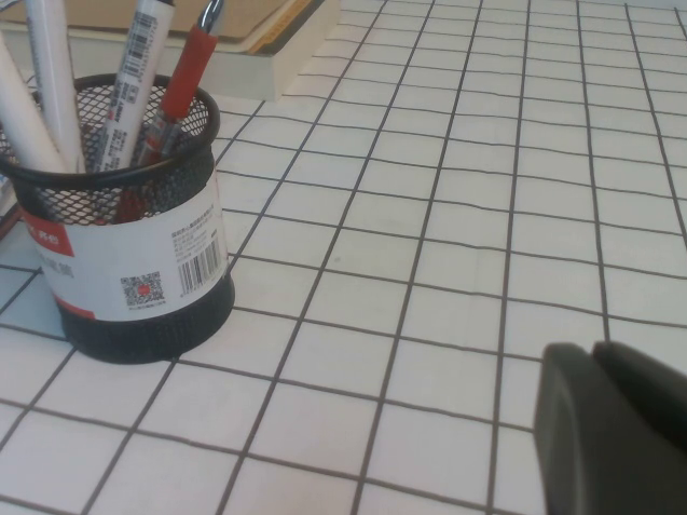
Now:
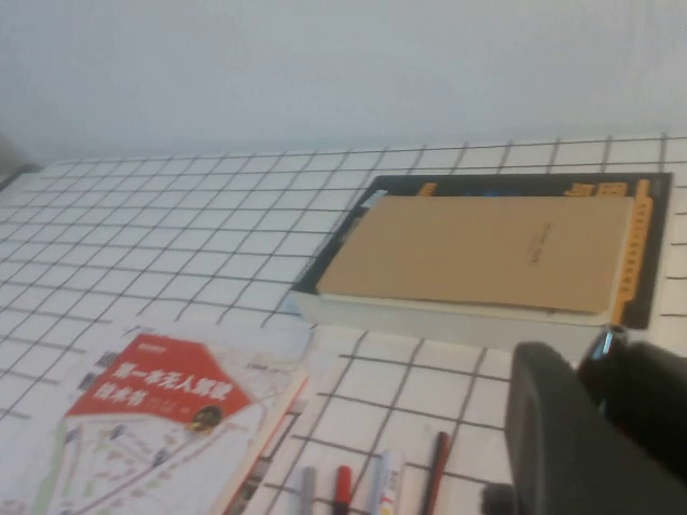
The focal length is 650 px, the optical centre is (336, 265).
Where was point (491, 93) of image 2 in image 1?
out of view
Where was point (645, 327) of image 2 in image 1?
[273, 57]
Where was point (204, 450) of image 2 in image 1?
out of view
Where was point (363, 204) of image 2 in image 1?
out of view
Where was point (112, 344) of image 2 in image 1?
out of view
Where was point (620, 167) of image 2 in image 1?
out of view
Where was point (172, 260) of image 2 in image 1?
out of view
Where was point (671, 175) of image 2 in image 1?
out of view
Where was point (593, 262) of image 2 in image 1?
[248, 17]
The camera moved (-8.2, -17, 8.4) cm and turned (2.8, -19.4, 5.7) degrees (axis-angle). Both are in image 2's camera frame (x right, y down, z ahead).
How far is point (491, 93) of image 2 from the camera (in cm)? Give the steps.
Same point in image 1: out of view, so can't triangulate
Depth by eye ≈ 66.9 cm
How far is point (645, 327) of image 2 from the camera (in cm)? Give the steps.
Same point in image 1: (273, 57)
Lens distortion: small
With the camera's turn undone = (273, 57) rotated by (-2.8, 19.4, -5.7) degrees = (476, 84)
Shift in y = 84 − 327 = -243 px
Pixels from centre = 84 − 265 = -181 px
Depth = (focal length × move down − pixels from centre × move ahead) ÷ shift = (650 × (-17) − (-181) × 8.4) ÷ (-243) = (-11050 − (-1520.4)) ÷ (-243) = -9529.6 ÷ (-243) = 39.2 cm
